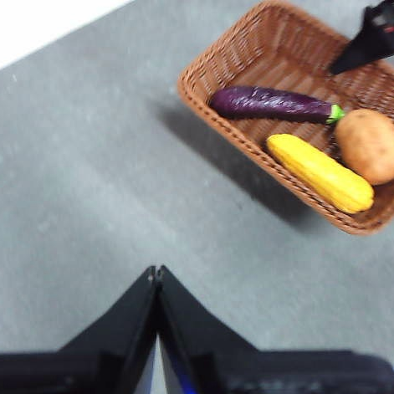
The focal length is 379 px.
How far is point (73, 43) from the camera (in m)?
0.77
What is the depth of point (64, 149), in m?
0.62
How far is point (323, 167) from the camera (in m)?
0.44
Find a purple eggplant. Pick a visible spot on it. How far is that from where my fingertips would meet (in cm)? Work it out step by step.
Where the fingertips would meet: at (156, 278), depth: about 13.3 cm
Purple eggplant: at (271, 104), depth: about 51.8 cm
Ahead = object depth - fingertip depth = 51.8 - 13.3 = 38.5 cm
Right of the fingertips: about 15.6 cm
Down from the fingertips: about -16.0 cm
Distance = sqrt(ahead^2 + right^2 + down^2) = sqrt(38.5^2 + 15.6^2 + (-16.0)^2) = 44.5 cm
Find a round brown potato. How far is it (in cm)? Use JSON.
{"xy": [369, 145], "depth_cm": 45.4}
